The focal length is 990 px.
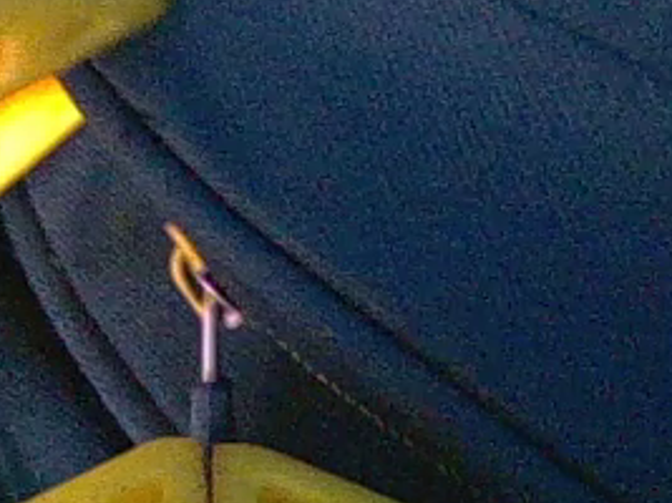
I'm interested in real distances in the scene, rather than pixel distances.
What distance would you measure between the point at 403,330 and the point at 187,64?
37mm

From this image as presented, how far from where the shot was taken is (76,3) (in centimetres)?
8.8

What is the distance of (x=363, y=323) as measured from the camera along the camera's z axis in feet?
0.315

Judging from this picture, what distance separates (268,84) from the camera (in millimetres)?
100

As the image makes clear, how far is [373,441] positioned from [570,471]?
0.81 inches

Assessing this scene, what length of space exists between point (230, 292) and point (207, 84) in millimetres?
22

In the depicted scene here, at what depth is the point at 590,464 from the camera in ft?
0.285

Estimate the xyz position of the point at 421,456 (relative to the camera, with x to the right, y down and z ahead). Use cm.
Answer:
(0.8, 1.9, 9.7)

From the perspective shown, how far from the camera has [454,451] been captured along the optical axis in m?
0.092

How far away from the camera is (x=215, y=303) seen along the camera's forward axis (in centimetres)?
10.7

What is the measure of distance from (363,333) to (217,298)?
0.019 meters

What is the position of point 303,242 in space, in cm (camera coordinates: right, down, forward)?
(-0.3, -0.1, 9.8)

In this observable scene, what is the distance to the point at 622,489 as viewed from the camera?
86mm

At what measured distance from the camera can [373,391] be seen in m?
0.096

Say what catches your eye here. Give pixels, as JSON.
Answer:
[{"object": "small orange ring", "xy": [190, 262]}]
